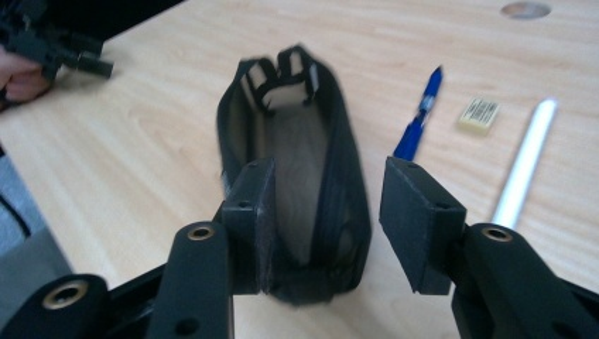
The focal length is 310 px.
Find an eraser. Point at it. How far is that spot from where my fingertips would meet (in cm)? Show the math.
Where the fingertips would meet: at (323, 187), depth ≈ 11.2 cm
Eraser: at (476, 117), depth ≈ 24.6 cm
Forward = object depth − fingertip depth = 24.6 − 11.2 = 13.4 cm
Right of the fingertips ≈ 13.4 cm
Down from the fingertips ≈ -4.8 cm
Distance = √(forward² + right² + down²) = √(13.4² + 13.4² + (-4.8)²) = 19.5 cm
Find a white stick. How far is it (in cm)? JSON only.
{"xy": [512, 198], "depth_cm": 19.7}
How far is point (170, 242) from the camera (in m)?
0.23
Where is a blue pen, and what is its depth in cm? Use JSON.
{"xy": [404, 151], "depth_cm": 24.1}
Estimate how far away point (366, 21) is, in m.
0.41
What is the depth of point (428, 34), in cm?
36.6
